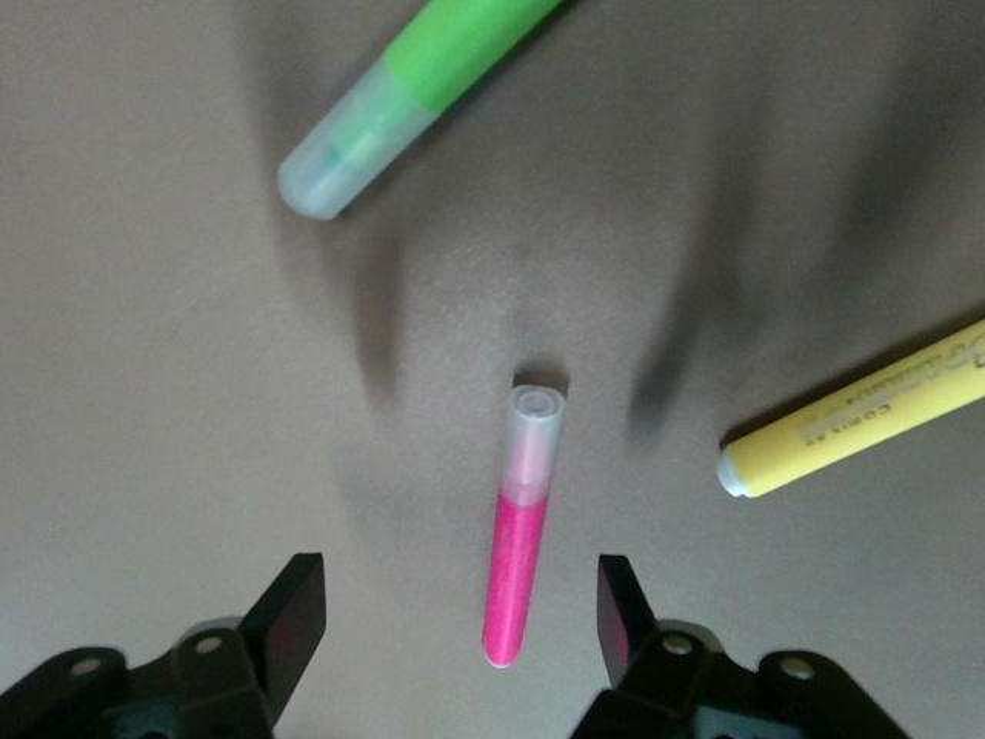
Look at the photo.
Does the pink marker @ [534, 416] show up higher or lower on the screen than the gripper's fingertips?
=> higher
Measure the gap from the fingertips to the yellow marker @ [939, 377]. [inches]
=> 5.2 in
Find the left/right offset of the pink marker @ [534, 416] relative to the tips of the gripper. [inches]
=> right: 0.8 in
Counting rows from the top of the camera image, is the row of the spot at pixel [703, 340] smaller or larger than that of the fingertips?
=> smaller
